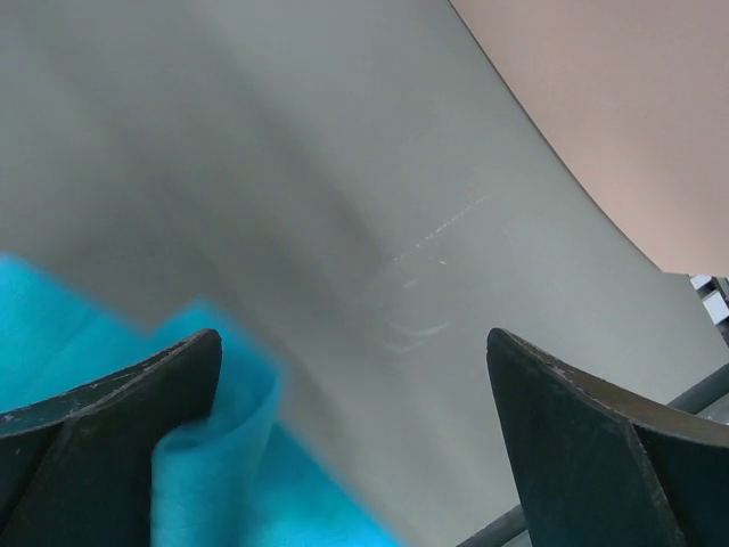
**Question:** Work out how far the spot at pixel 210,158 is from the camera's viewpoint.
**Answer:** 0.228 m

**Question:** If you measured from the camera, how much farther would the spot at pixel 571,334 be than the spot at pixel 51,527?
**Answer:** 0.198 m

**Question:** What's the depth of the spot at pixel 715,254 in this frame?
**Answer:** 0.212 m

